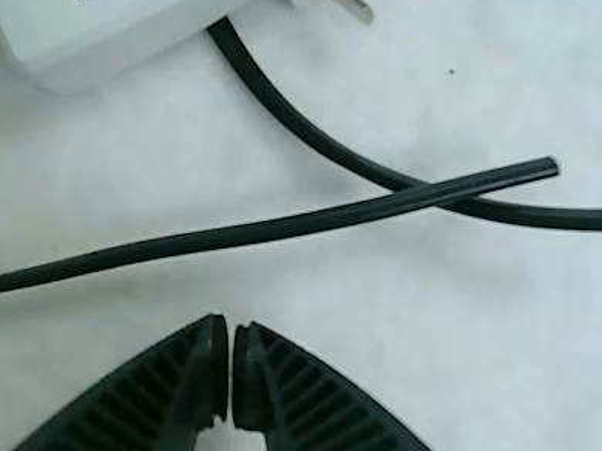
**From the camera, how far is pixel <267, 51>? Use centimeters.**
14.5cm.

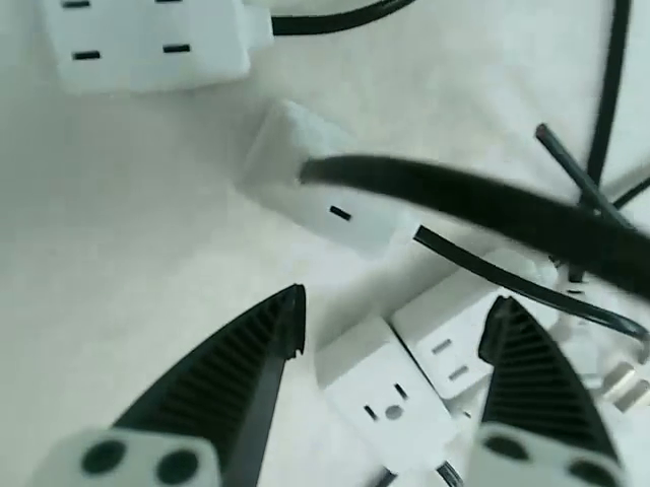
**From the camera, how far is pixel <460, 333>? Use centimeters.**
14.5cm.

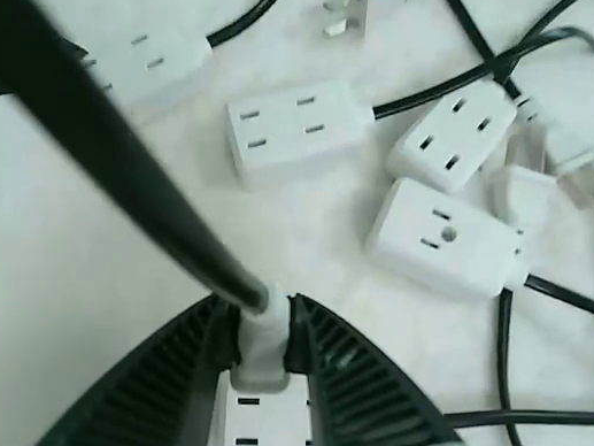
**From the camera, how far is pixel <287, 70>? Use centimeters.**
22.3cm.

